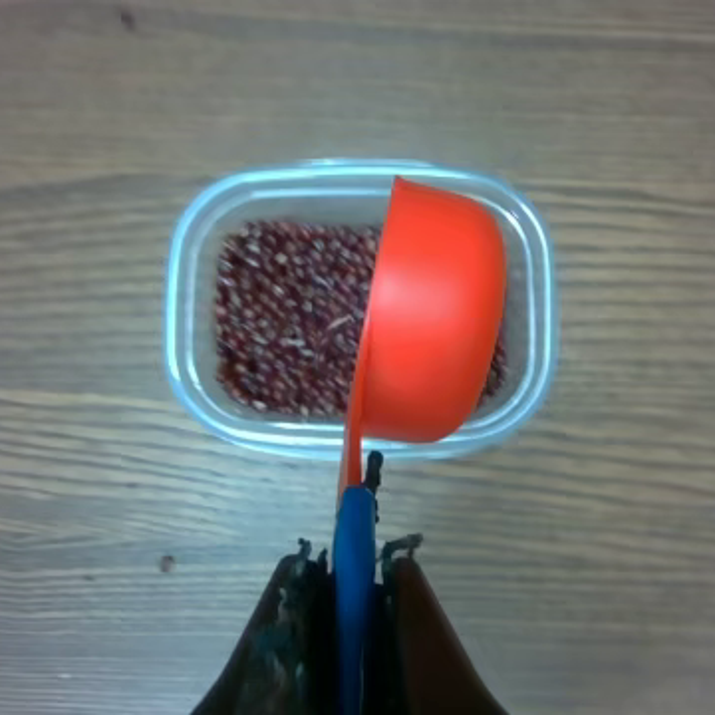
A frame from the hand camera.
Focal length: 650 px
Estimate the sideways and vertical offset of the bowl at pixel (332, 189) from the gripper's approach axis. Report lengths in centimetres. left by 1.7 centimetres / up by 2.1 centimetres
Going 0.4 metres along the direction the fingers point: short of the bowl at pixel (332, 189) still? no
